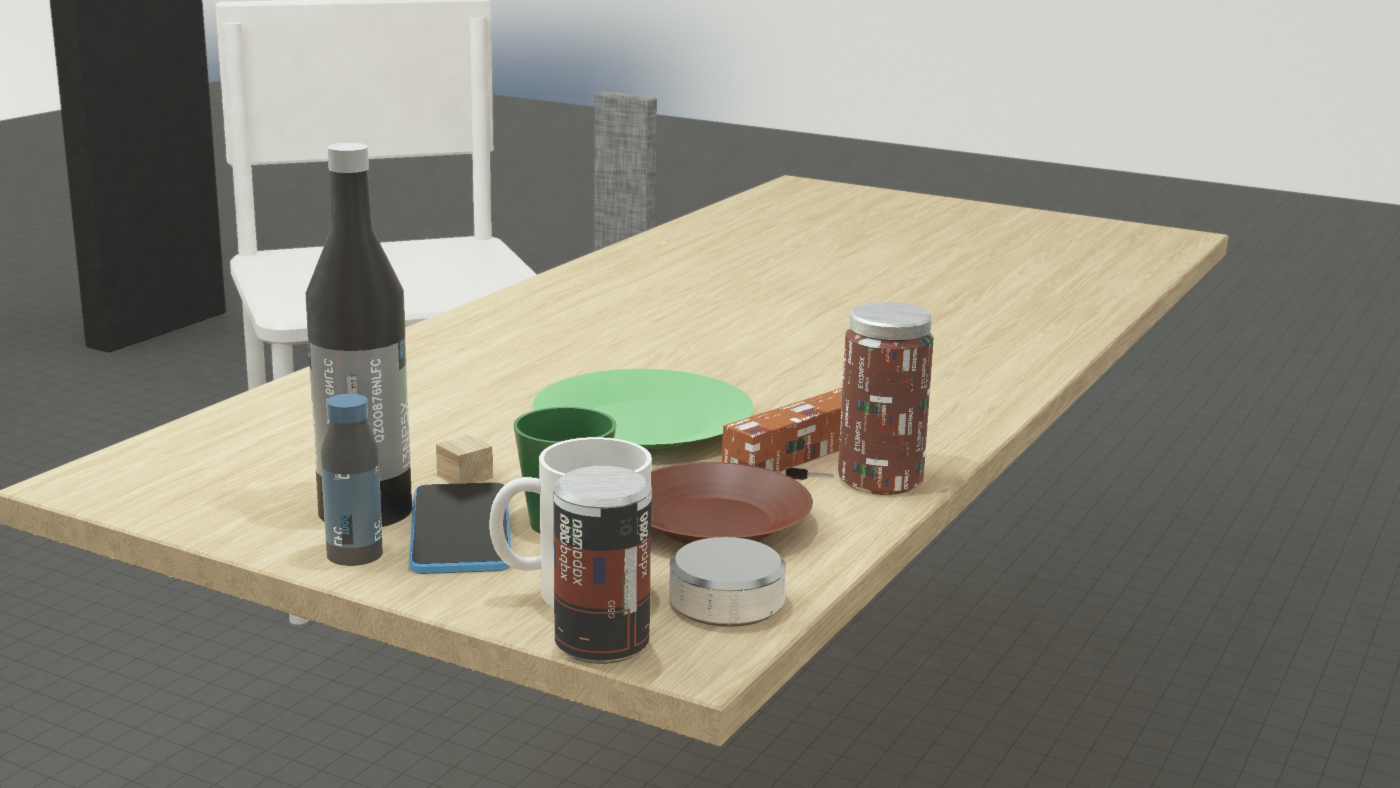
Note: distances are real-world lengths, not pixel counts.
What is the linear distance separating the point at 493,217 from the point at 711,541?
3701mm

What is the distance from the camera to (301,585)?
1.253 meters

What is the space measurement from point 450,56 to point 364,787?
1.186 metres

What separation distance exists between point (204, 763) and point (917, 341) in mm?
1193

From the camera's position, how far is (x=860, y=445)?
1.422m

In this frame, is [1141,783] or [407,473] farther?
[1141,783]

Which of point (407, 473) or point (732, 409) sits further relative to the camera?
point (732, 409)

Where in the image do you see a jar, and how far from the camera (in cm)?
(885, 397), 140.0 cm

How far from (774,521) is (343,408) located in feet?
1.171

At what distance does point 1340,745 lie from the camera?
7.273 ft

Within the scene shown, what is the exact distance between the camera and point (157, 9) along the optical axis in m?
3.569

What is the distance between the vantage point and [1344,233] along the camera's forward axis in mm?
4900

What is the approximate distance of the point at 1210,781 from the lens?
83.78 inches

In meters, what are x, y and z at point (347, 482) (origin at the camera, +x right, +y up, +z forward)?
(-0.264, -0.066, 1.259)

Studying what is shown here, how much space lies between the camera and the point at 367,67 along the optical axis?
2636 millimetres

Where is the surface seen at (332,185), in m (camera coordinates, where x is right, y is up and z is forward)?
(-0.280, 0.159, 1.281)

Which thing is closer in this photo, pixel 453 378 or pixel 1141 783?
pixel 453 378

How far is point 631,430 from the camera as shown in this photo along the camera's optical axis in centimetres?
155.7
